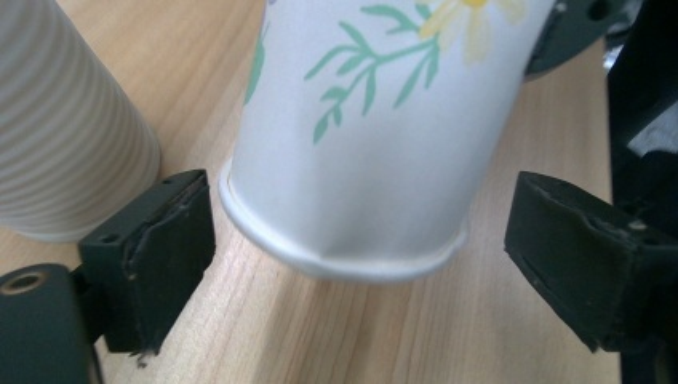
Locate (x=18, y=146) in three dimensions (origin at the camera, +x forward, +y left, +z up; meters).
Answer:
(0.101, 0.094, 0.013)

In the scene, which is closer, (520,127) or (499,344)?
(499,344)

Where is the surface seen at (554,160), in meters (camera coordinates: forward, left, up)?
(0.182, -0.113, 0.017)

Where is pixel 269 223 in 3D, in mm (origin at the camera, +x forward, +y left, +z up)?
(77, 15, -7)

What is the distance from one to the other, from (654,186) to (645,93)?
118 millimetres

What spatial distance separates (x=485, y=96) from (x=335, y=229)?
0.124 ft

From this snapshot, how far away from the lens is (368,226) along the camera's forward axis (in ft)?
0.234

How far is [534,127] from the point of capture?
19.0cm

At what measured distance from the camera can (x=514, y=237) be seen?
9.5 centimetres

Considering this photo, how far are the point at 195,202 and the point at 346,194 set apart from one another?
0.133ft

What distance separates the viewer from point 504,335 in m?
0.145

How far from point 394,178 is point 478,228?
0.377ft

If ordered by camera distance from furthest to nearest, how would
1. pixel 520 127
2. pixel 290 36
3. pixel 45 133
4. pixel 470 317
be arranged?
pixel 520 127, pixel 470 317, pixel 45 133, pixel 290 36

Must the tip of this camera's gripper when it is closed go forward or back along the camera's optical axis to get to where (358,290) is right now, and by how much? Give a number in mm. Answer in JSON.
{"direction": "forward", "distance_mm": 38}

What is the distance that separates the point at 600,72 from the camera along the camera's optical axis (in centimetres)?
20.9

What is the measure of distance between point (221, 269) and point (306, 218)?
0.094 meters

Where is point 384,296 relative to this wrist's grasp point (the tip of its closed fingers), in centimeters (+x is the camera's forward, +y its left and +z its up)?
(3.8, -1.0, -4.3)

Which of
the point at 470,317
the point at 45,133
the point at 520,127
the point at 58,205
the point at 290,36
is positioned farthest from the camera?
the point at 520,127

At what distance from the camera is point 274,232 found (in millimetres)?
77

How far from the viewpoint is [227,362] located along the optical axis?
0.445ft

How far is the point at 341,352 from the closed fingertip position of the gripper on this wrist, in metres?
0.069

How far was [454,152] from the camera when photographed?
6.4 cm

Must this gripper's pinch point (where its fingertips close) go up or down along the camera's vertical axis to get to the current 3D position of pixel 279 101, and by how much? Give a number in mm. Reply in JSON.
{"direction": "up", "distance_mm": 19}

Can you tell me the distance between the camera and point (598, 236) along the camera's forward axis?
0.223 feet

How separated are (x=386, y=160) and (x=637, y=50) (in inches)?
13.77

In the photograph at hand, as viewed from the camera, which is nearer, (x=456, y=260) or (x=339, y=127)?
(x=339, y=127)

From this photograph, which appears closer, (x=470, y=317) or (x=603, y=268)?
(x=603, y=268)
